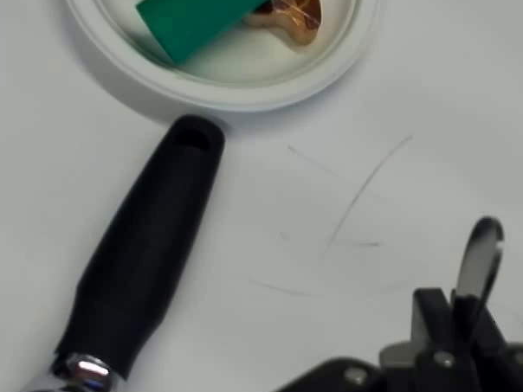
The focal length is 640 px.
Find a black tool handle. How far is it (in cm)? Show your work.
Pixel: (134, 269)
Edge pixels: (93, 356), (210, 122)
Apparent size = √((210 - 93)² + (356 - 122)²) = 262 px
Real size ≈ 11.2 cm
Depth = focal length · real size / apparent size = 640 · 11.2 / 262 = 27.4 cm
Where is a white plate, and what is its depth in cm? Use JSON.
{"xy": [253, 74], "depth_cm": 30.5}
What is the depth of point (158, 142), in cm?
29.1
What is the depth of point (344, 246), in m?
0.306
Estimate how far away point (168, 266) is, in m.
0.263
